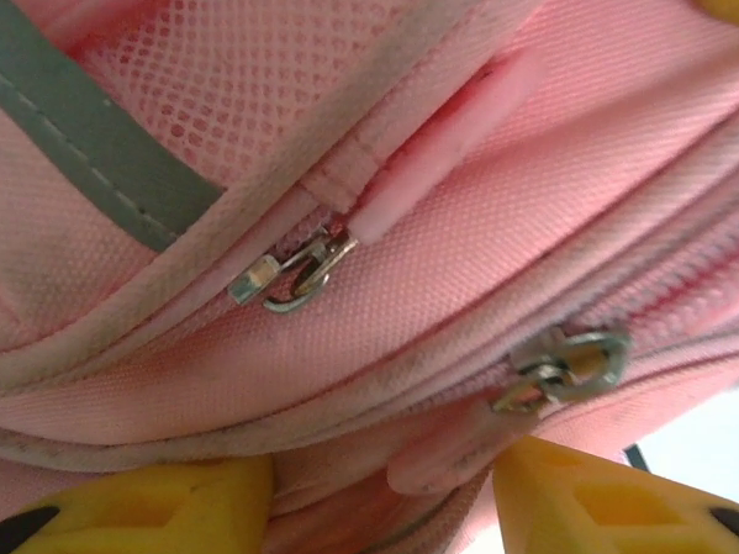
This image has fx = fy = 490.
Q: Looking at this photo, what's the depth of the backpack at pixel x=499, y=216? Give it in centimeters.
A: 6.6 centimeters
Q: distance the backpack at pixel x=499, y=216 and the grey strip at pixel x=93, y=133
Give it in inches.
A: 2.3 inches
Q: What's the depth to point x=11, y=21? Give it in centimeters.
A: 6.6 centimeters
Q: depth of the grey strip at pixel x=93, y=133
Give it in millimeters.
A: 68 millimeters
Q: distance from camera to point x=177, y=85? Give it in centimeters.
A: 7.1 centimeters
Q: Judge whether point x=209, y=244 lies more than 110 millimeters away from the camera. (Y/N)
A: N
